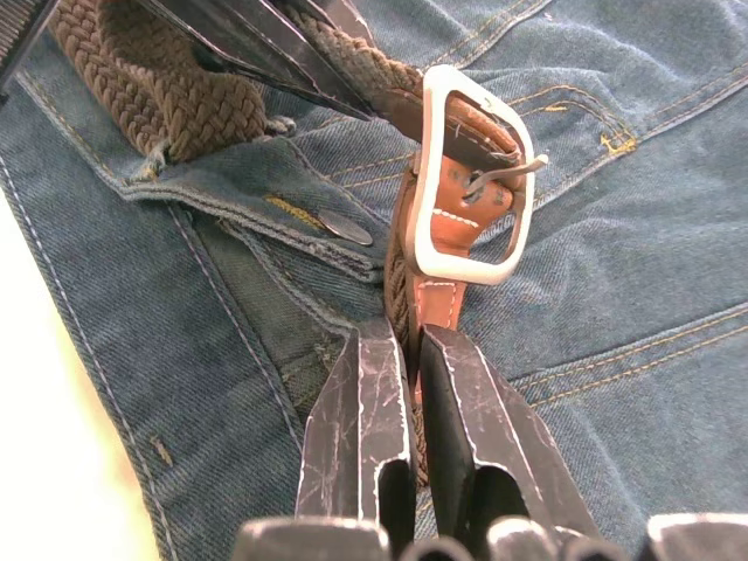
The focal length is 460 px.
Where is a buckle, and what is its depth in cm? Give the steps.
Position in the image: (442, 81)
Endpoints: (467, 281), (488, 93)
Apparent span = sqrt((488 - 467)^2 + (281 - 93)^2) = 189 px
Real span ≈ 4.7 cm
Distance = focal length * real span / apparent span = 460 * 4.7 / 189 = 11.4 cm
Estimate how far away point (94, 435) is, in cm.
11.9
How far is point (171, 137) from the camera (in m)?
0.142
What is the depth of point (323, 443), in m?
0.064
